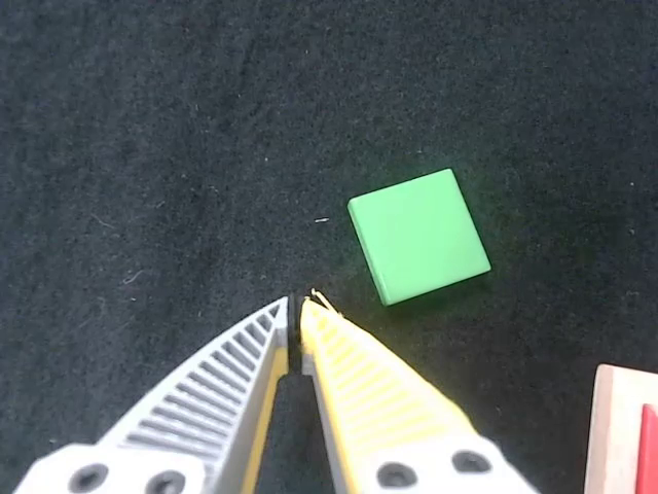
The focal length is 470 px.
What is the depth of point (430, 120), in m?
0.161
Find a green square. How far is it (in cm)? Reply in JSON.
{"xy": [418, 235], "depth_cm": 14.5}
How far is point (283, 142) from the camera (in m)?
0.157
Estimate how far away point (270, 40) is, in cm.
16.2
